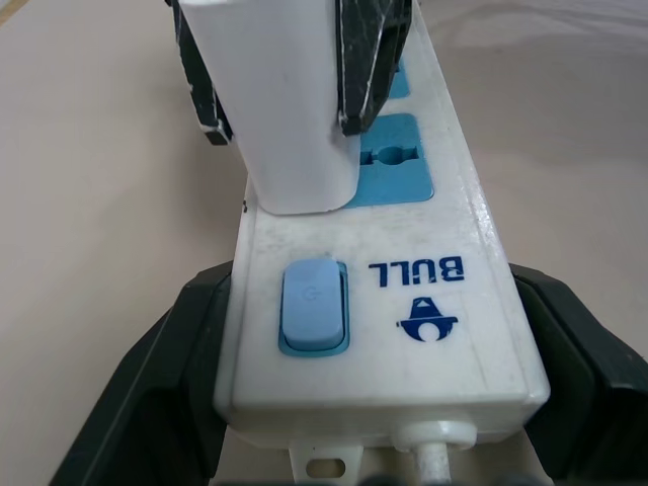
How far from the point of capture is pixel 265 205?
9.1cm

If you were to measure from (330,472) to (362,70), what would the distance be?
79 mm

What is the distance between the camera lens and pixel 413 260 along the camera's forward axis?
0.081 metres

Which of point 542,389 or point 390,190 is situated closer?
point 542,389

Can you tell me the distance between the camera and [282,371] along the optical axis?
0.070 metres

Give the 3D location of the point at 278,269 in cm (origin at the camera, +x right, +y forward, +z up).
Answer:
(-0.9, 8.4, -0.5)

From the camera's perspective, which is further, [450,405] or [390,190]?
[390,190]

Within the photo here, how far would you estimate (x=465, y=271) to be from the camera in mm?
78

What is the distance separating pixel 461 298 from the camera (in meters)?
0.075

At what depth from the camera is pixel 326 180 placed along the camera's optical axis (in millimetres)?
84

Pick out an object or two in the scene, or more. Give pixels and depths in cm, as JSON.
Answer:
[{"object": "blue switch", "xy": [311, 303], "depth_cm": 7.5}, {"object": "charger", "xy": [278, 110], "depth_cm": 7.1}]

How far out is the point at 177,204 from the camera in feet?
0.502

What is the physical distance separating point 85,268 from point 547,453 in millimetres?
145

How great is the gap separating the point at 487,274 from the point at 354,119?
39mm

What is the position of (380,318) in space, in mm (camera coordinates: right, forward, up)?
(10, 74, -14)

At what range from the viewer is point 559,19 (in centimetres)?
20.9
